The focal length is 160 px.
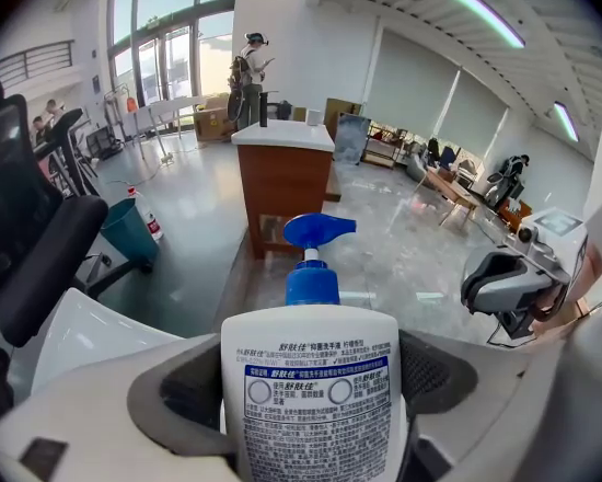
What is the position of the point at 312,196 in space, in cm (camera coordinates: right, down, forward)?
(5.6, -22.1, 80.9)

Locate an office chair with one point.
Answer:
(26,262)

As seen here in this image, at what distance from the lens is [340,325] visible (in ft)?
0.24

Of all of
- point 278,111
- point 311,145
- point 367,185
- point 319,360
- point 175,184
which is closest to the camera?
point 319,360

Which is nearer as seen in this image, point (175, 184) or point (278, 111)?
point (175, 184)

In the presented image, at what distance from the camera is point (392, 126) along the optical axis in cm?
288.4

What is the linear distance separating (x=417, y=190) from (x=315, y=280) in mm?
3337

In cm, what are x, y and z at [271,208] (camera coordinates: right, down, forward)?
(-15.3, -17.2, 86.7)

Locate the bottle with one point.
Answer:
(311, 415)

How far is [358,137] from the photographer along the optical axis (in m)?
2.61

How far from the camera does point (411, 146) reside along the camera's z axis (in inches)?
115.06

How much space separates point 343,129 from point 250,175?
262.1 centimetres

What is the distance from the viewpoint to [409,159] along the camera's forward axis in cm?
291.9

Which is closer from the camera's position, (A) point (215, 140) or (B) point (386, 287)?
(B) point (386, 287)

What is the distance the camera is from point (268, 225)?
1175 mm

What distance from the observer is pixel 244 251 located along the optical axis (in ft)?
3.07

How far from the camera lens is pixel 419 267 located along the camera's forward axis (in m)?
1.28

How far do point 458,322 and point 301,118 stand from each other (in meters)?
3.85

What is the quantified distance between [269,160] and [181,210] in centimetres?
83.3
